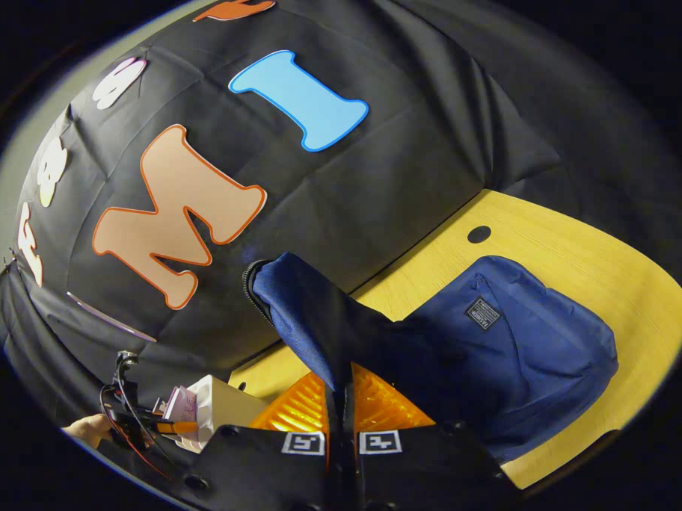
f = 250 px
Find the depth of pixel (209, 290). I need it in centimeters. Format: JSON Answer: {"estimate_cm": 48.6}
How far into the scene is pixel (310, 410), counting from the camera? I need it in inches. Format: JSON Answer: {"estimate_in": 3.3}
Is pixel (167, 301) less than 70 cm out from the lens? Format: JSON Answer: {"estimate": true}
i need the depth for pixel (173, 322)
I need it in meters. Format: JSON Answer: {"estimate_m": 0.492}
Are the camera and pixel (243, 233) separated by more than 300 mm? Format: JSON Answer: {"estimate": true}
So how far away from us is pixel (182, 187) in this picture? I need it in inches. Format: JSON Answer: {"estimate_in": 15.3}
